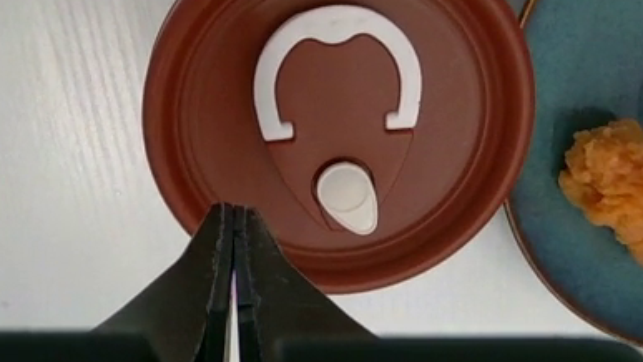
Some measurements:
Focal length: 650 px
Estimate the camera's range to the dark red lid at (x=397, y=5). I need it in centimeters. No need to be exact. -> approx. 18 centimeters
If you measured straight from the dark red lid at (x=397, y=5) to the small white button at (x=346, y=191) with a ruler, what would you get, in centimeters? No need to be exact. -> approx. 6 centimeters
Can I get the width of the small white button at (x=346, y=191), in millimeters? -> approx. 16 millimeters
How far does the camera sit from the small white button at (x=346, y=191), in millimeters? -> approx. 192 millimeters
